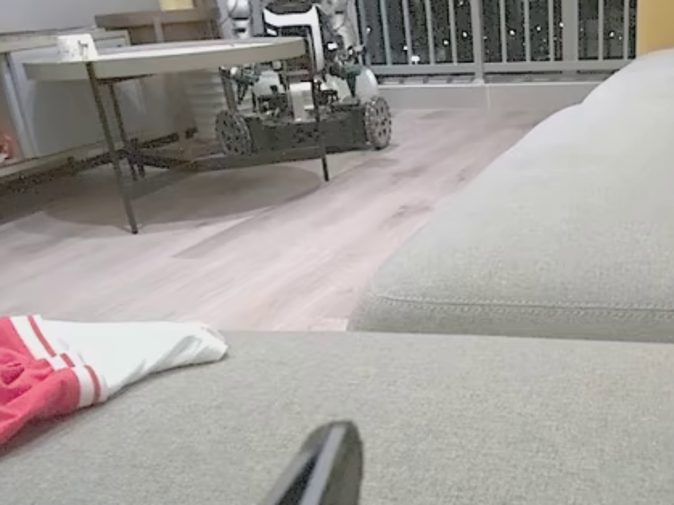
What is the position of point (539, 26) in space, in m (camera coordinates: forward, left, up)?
(4.080, -1.021, 1.136)

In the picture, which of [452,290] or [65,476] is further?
[452,290]

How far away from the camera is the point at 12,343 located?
0.573m

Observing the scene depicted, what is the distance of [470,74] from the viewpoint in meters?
4.333

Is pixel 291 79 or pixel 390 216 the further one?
pixel 291 79

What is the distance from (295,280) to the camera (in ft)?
6.244

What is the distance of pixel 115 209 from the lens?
277.1 centimetres

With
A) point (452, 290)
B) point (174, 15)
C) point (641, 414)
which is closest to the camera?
point (641, 414)

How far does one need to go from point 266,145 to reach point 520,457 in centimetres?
286.8

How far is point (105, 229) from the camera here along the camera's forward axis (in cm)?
254.1

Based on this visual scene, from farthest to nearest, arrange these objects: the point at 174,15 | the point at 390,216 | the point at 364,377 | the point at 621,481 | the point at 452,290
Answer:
the point at 174,15 > the point at 390,216 > the point at 452,290 > the point at 364,377 > the point at 621,481

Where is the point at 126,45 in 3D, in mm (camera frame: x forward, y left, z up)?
(2994, 680, 676)

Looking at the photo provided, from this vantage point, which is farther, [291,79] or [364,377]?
[291,79]

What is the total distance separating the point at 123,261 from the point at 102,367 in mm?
1754

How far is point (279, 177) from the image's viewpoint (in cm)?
298.1

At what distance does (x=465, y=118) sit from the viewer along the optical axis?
12.760 feet

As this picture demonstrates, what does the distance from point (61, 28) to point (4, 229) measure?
1.034 meters

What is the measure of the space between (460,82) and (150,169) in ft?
5.853

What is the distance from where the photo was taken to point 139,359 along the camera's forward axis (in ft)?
1.733

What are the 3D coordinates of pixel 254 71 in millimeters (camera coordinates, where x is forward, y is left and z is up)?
(3441, 303, 705)

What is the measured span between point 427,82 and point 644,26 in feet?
5.653

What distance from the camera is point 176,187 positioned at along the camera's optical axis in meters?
3.025

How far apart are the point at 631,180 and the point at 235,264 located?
1303 millimetres
